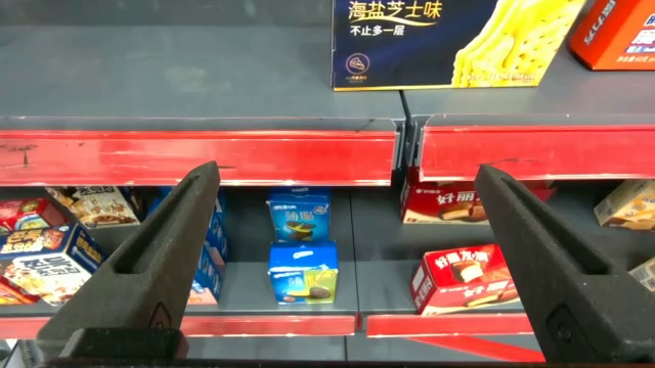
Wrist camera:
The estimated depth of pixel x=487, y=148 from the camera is 24.0 centimeters.
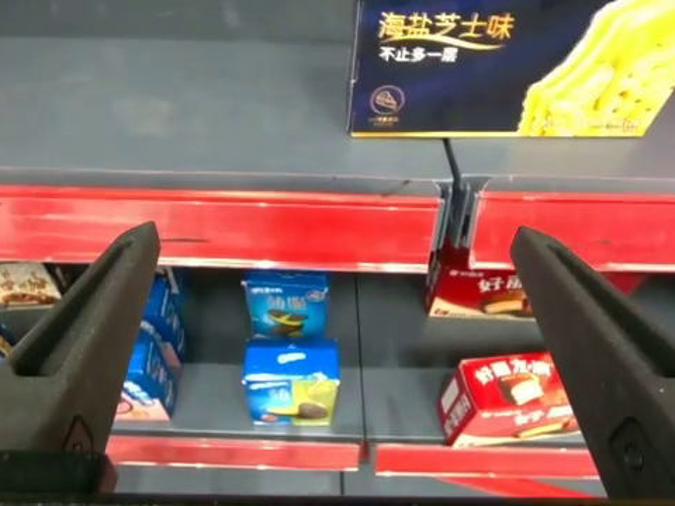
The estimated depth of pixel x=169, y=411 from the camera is 53.2 centimeters.
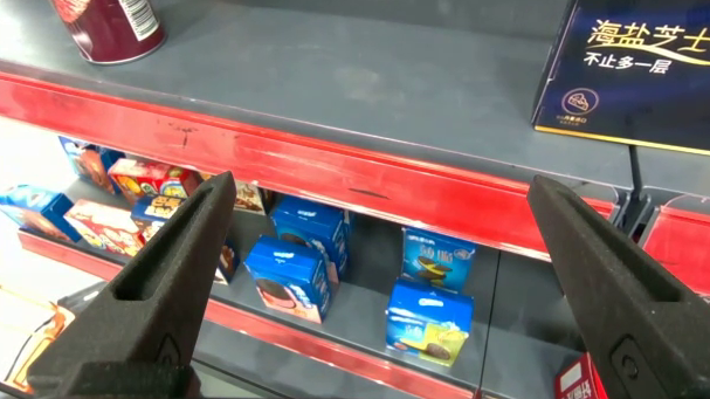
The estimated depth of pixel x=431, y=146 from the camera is 21.9 centimeters.
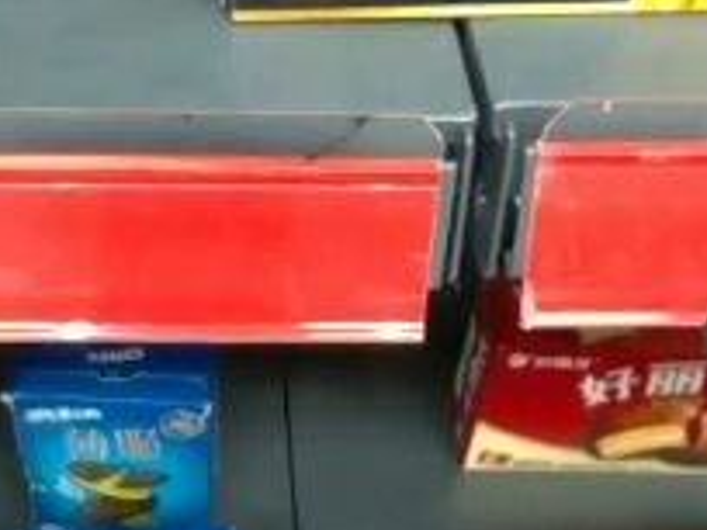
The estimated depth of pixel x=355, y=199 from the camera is 24.1 centimeters.
